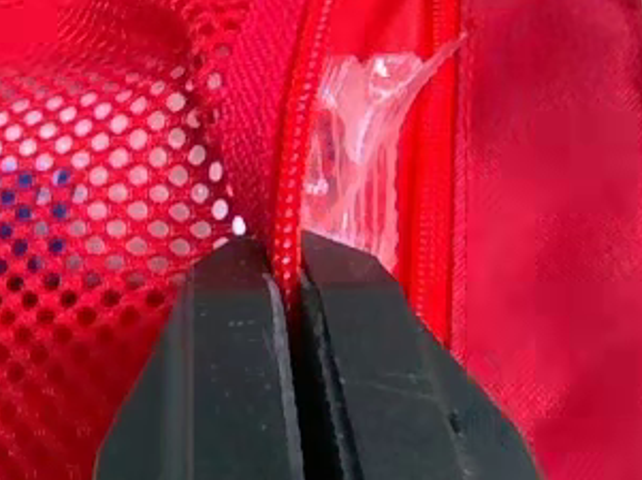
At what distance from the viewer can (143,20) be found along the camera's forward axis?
0.422 feet

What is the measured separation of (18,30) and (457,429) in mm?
108

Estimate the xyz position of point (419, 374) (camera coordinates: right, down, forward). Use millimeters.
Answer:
(7, 11, 69)

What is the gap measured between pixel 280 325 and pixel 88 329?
0.144 feet

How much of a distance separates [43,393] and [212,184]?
34 mm

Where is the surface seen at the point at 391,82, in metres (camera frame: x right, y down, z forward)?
(0.012, -0.028, 0.149)

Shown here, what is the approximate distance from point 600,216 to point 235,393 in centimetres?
10.1

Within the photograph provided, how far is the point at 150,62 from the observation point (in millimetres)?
123

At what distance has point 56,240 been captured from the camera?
0.368 ft

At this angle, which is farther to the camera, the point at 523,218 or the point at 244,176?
the point at 523,218

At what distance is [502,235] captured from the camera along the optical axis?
0.148 meters

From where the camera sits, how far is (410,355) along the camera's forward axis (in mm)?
71

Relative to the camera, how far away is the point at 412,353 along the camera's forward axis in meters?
0.071

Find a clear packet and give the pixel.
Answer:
(370, 122)

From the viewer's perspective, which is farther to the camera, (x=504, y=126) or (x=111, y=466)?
(x=504, y=126)

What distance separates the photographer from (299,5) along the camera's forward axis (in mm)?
107

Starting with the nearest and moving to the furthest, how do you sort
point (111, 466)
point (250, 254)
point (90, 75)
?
point (111, 466), point (250, 254), point (90, 75)

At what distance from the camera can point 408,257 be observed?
0.448ft
